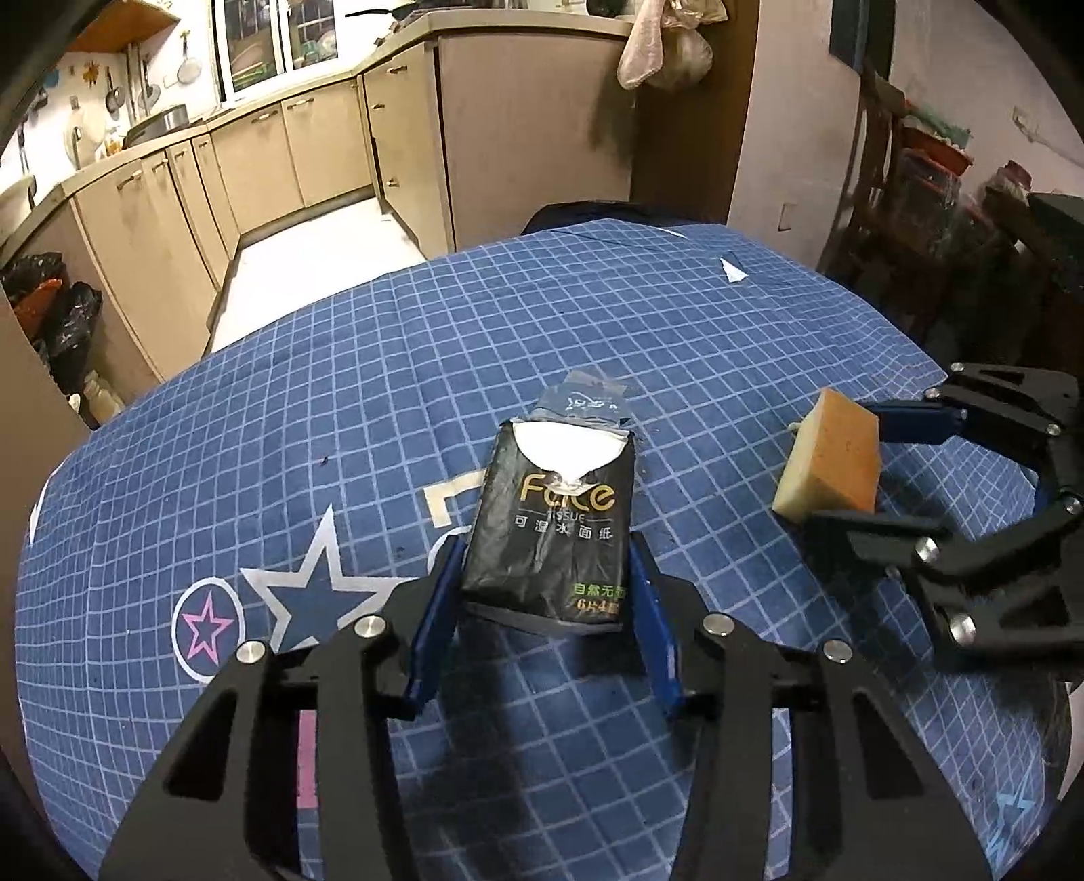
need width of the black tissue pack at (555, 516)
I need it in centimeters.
4.4 centimeters
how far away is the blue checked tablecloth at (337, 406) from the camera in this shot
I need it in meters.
0.169 meters
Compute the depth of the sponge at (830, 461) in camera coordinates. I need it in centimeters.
11.6 centimeters
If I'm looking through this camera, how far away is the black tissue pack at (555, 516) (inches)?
4.7 inches
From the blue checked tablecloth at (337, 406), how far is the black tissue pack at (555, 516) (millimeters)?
114 millimeters
